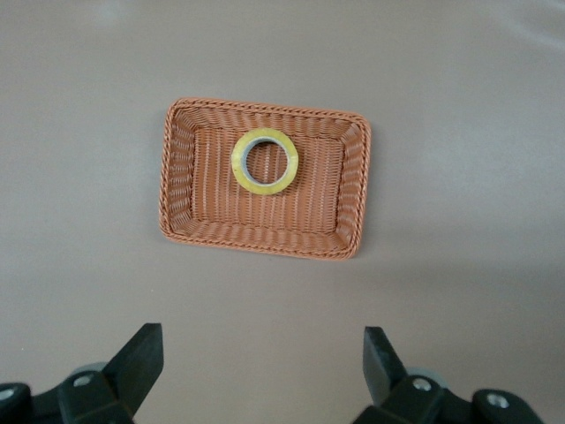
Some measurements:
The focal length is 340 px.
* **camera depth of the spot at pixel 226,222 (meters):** 0.641
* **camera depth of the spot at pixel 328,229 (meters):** 0.630
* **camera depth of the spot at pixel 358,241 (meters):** 0.572
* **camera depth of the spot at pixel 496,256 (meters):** 0.619
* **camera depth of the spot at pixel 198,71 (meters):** 0.632
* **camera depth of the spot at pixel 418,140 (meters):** 0.616
